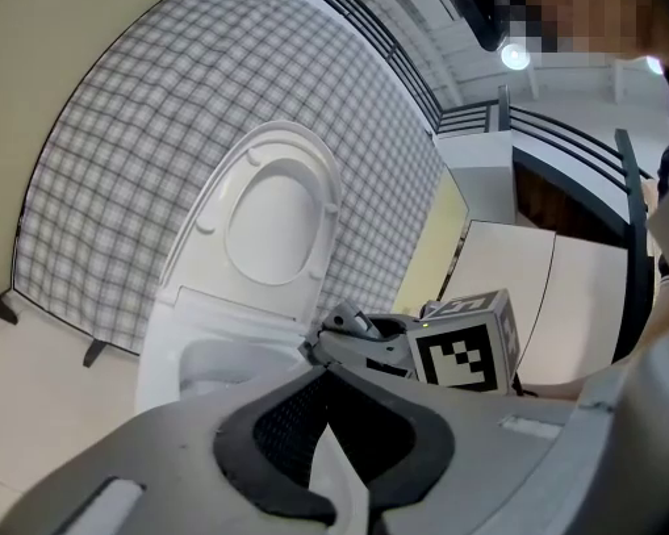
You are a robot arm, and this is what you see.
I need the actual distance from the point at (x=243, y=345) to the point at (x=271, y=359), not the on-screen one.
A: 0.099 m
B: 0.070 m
B: 0.070 m

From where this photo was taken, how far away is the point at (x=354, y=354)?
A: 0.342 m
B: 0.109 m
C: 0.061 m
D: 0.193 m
D: 0.193 m

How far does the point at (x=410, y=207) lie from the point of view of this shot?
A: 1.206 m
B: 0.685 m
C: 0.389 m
A: 1.206 m

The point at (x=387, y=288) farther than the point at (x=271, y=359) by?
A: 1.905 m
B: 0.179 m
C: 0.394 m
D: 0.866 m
D: 0.866 m

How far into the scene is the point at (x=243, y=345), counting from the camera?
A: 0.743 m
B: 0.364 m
B: 0.364 m

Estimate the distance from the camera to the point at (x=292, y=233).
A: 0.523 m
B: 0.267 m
A: 0.523 m

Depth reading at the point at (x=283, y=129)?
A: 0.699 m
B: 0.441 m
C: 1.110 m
B: 0.441 m

